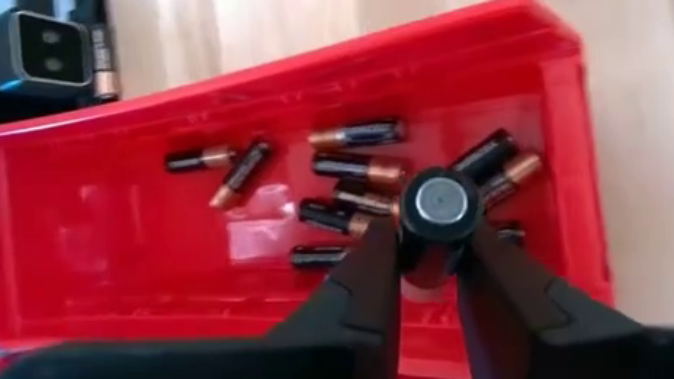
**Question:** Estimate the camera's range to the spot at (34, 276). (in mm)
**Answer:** 276 millimeters

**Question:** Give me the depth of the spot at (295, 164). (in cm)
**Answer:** 26.7 centimeters

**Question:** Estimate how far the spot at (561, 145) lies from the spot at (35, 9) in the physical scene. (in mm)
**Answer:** 324 millimeters

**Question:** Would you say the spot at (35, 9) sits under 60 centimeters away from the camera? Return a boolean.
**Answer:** true

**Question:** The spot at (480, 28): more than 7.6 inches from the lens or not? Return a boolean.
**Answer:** false

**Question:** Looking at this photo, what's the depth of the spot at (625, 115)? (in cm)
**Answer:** 19.3 centimeters

